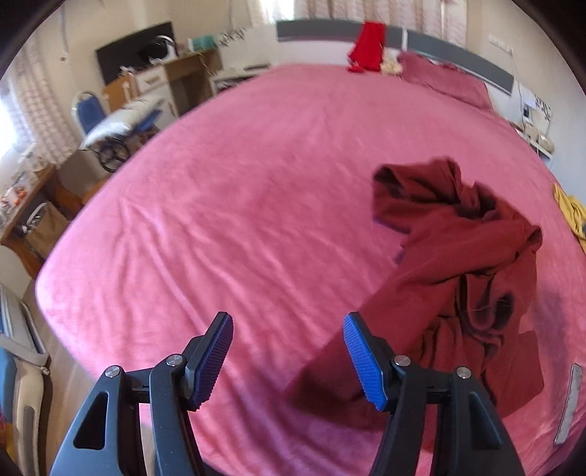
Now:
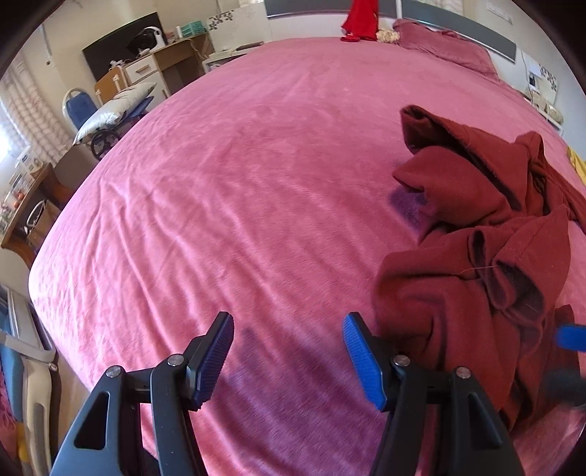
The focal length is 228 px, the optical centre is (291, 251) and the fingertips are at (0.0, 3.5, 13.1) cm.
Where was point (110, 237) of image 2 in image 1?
[146, 262]
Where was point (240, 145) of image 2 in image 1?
[273, 193]
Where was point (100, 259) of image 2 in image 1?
[136, 282]
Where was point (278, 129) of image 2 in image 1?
[305, 181]
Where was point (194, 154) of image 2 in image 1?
[227, 194]
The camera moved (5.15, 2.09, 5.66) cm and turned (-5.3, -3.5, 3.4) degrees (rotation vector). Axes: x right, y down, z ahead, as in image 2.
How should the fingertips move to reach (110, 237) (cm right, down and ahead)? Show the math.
Match in image 1: (146, 262)
Lens distortion: too large to triangulate
Depth by eye ≈ 23.1 cm
Right of the camera ≈ -23.8 cm
Down from the camera ≈ -1.9 cm
Offset = (right, down, depth) - fingertips = (-23.8, -1.9, 23.1) - (0.0, 3.5, 13.1) = (-23.8, -5.4, 10.0) cm
Would closing now pinch that exact spot? no
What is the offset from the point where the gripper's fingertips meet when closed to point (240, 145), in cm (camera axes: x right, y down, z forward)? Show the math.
Match in image 1: (273, 193)
Lens distortion: too large to triangulate
Depth by eye ≈ 26.8 cm
Right of the camera ≈ -6.6 cm
Down from the camera ≈ -13.8 cm
Offset = (right, down, depth) - fingertips = (-6.6, -13.8, 26.8) - (0.0, 3.5, 13.1) = (-6.6, -17.3, 13.7) cm
Would closing now pinch that exact spot? no
